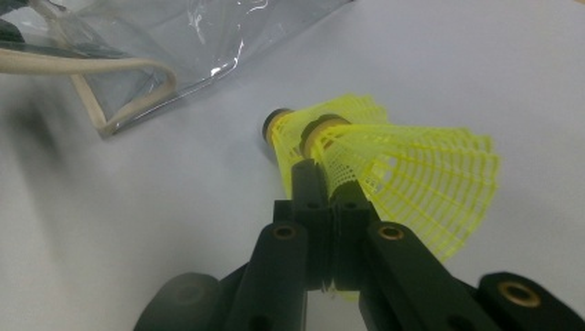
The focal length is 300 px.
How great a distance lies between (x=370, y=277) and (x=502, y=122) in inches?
6.68

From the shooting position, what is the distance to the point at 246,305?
0.050m

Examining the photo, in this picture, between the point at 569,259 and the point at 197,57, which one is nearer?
the point at 569,259

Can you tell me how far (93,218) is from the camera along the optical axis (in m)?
0.194

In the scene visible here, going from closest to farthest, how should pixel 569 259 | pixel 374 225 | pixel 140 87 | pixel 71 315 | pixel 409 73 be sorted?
pixel 374 225 < pixel 569 259 < pixel 71 315 < pixel 409 73 < pixel 140 87

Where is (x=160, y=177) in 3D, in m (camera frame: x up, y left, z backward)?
(-0.008, 0.089, -0.203)

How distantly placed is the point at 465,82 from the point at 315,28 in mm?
127

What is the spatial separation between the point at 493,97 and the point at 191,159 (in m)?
0.206

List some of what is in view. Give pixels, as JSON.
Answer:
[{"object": "yellow mesh", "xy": [406, 181]}]

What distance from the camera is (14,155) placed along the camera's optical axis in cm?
23.3

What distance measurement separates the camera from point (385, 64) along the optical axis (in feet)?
0.737

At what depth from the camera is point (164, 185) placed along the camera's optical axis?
0.652 feet

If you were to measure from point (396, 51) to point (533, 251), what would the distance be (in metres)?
0.158

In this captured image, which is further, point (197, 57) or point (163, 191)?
point (197, 57)

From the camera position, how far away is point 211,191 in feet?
0.629

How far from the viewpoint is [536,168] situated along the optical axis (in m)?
0.168

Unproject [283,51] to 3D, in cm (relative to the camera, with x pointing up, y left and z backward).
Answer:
(9.4, 0.7, -24.8)

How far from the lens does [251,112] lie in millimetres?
220
